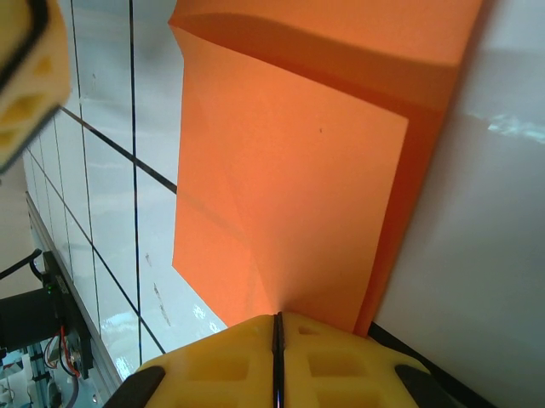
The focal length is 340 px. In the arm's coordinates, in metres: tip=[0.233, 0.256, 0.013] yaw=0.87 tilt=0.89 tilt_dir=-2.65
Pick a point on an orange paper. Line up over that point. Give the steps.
Orange paper: at (315, 105)
Going straight down, the gripper lands at: (293, 325)
Error right in the image ≈ 0.011 m
Error up in the image ≈ 0.059 m
Image right, in the arm's axes = (cos(yaw), sin(yaw)) = (cos(0.87), sin(0.87)) = (0.645, 0.764)
Image up, in the arm's axes = (-sin(yaw), cos(yaw)) = (-0.764, 0.645)
Move = error right · image right + error up · image up = 0.011 · (0.645, 0.764) + 0.059 · (-0.764, 0.645) = (-0.038, 0.046) m
New position = tip + move = (0.233, 0.256) + (-0.038, 0.046) = (0.195, 0.302) m
Distance to move = √((-0.038)² + 0.046²) = 0.060 m
Lined up already (within 0.02 m)? 0.060 ≥ 0.02, so no
